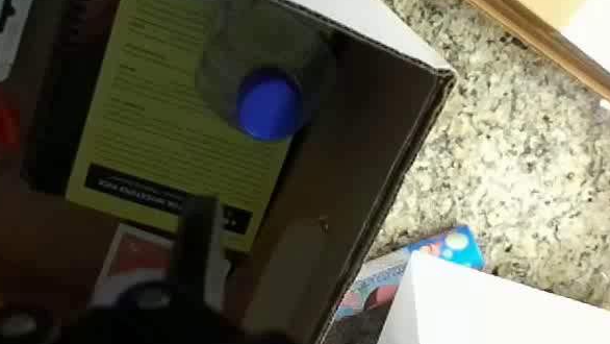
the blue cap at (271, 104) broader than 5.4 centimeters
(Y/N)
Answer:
N.
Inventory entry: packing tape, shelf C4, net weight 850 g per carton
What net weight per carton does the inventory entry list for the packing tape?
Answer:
850 g
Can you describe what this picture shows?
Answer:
An open cardboard box holding several items, including a yellow-green printed sheet or booklet and a clear container, sits on a speckled stone-like surface near other boxes.
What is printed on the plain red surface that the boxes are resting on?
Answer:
The surface isn't plain red; it is speckled in beige, grey and dark tones.
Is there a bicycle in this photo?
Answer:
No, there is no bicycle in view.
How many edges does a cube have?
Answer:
A cube has twelve edges.
